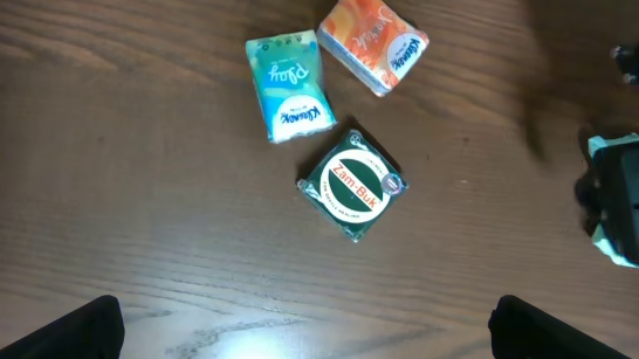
To bring the jaws onto the orange pack seen at x=378, y=45 vertically in the wrist view, the gripper should travel 0.041 metres up.
To be level with the orange pack seen at x=378, y=45, the gripper must still advance 0.232 metres.
Straight-line range from the fingertips to the green Zam-Buk tin seen at x=352, y=187: 0.201 metres.
In the photo, the orange pack seen at x=378, y=45 is found to the right of the gripper.
